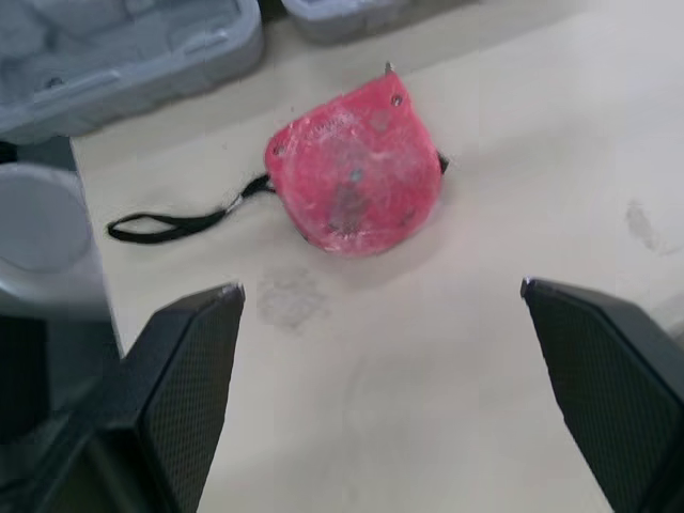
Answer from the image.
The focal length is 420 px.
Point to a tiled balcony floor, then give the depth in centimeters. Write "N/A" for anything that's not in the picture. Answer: N/A
Find a flat red tape measure and give the pixel. Write "N/A" for anything that's not in the picture. Answer: (353, 176)
Say which is nearer to the lens: pixel (571, 336) or pixel (243, 171). Answer: pixel (571, 336)
